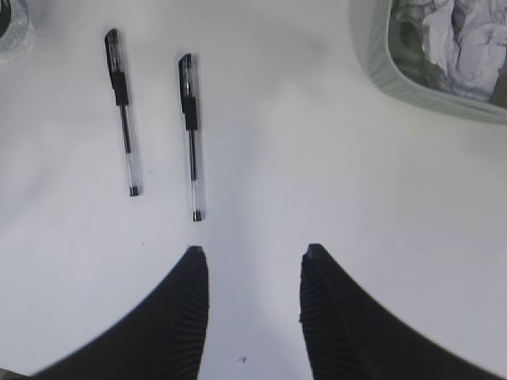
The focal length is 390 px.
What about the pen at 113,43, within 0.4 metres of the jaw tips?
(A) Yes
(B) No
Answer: (A)
